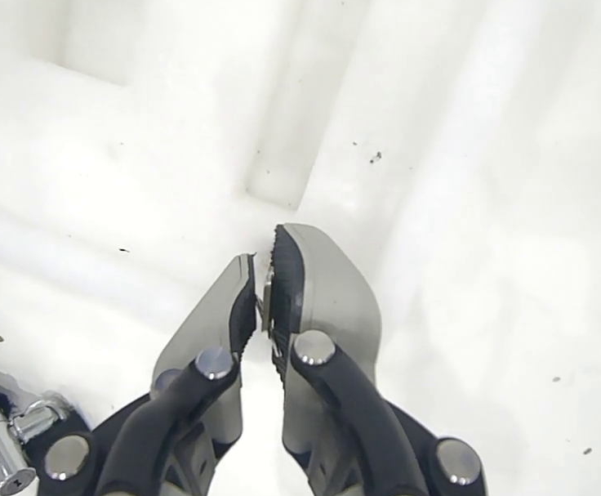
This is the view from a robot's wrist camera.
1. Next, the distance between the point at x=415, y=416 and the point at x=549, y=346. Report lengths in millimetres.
I get 68 millimeters.
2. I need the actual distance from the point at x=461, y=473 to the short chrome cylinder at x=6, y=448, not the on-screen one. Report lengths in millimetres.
221 millimeters or so.
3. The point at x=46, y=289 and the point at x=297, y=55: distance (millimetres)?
Around 172 millimeters, point to point.
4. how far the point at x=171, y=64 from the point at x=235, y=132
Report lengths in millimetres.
~33 millimeters
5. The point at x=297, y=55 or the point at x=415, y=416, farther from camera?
I think the point at x=415, y=416.
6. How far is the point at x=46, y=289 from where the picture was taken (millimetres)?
Roughly 195 millimeters from the viewpoint.
